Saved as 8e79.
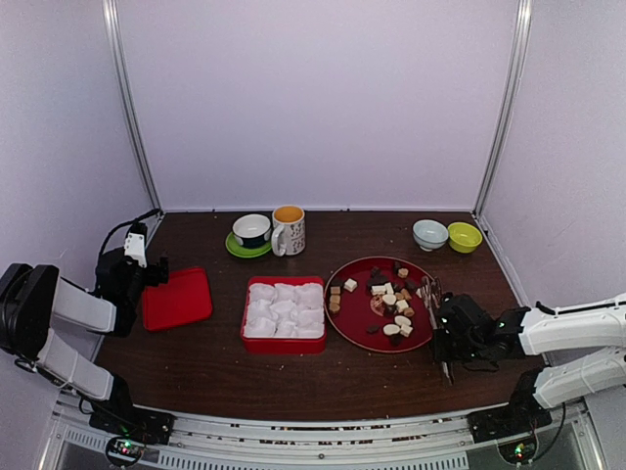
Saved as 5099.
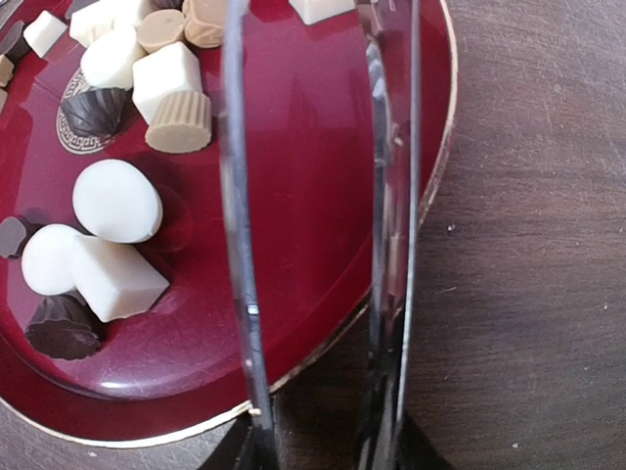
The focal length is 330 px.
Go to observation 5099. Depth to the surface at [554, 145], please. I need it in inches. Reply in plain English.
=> The depth is 4.2 inches.
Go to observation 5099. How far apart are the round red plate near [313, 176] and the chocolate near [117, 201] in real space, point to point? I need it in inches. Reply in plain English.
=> Close to 2.7 inches.
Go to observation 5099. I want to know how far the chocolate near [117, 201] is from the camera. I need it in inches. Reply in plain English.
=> Depth: 3.8 inches.
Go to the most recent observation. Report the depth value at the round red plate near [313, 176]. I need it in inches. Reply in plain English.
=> Its depth is about 4.4 inches.
